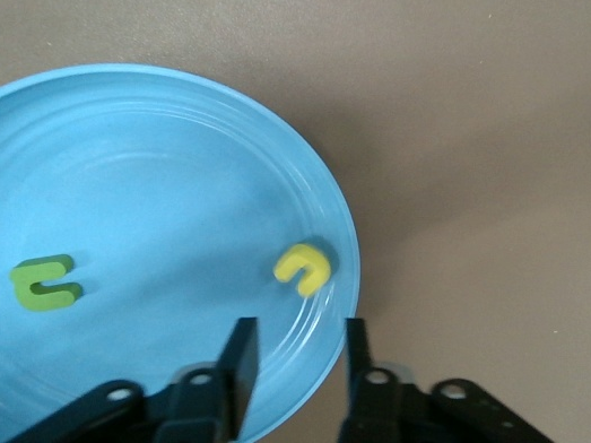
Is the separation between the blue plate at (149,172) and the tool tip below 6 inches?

Yep.

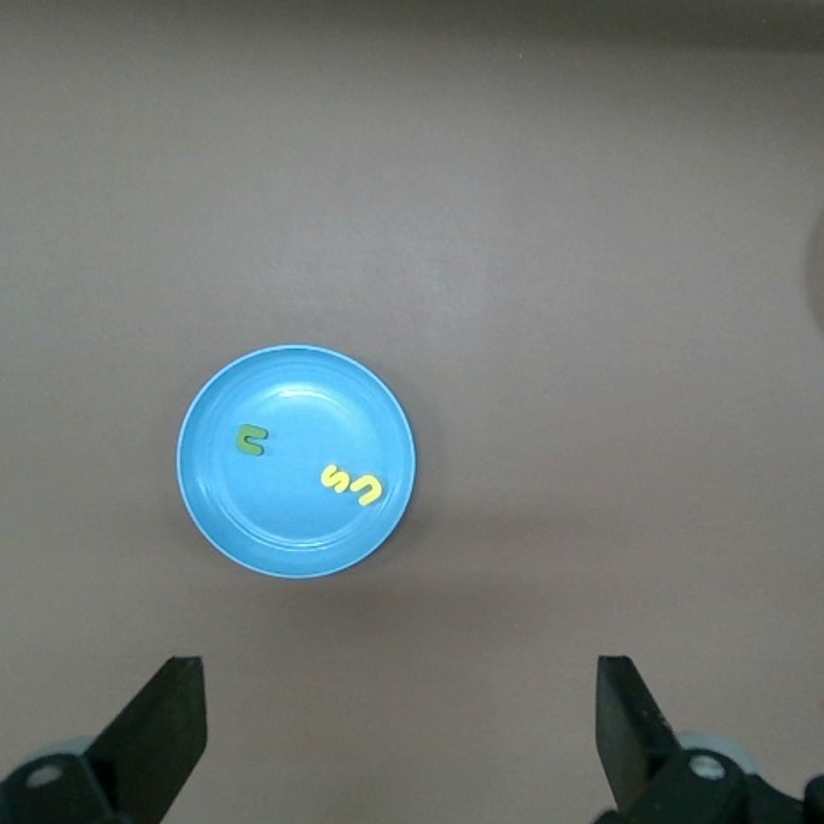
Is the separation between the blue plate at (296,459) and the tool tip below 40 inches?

Yep.

